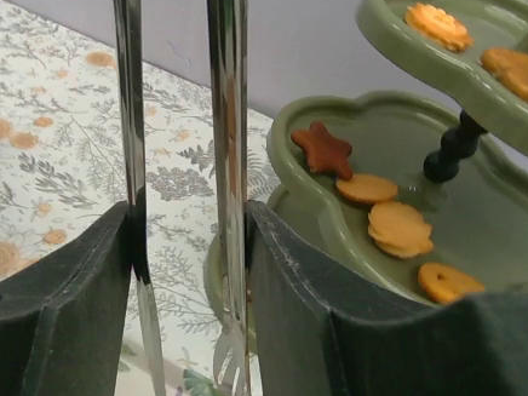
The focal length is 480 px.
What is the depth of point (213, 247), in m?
0.445
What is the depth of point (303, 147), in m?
0.340
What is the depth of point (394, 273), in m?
0.287
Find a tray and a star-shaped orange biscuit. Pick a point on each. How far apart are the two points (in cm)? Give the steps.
Tray: at (499, 18), depth: about 33.6 cm
Star-shaped orange biscuit: at (327, 153), depth: about 34.0 cm
Gap across the image: about 15.6 cm
Depth gap = 34.0 - 33.6 = 0.4 cm
Total distance = sqrt(gap across the image^2 + depth gap^2) = sqrt(15.6^2 + 0.4^2) = 15.6 cm
